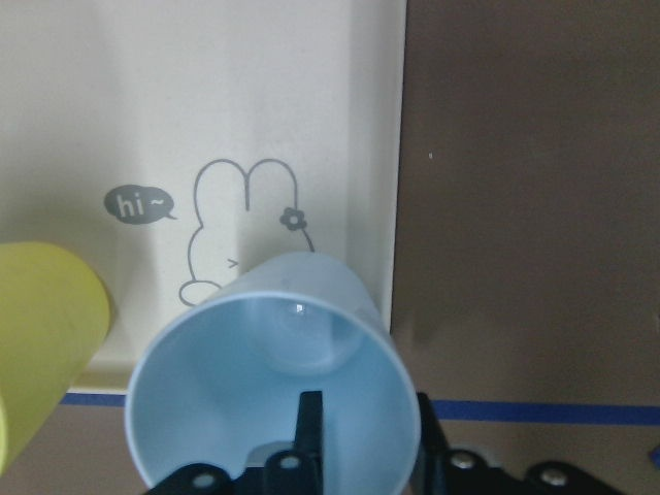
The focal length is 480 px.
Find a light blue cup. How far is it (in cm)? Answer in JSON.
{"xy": [292, 329], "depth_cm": 20.4}
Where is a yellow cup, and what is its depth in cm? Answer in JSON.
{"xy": [54, 299], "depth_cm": 16.5}
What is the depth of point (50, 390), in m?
0.152
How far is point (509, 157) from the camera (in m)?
0.189
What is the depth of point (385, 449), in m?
0.146
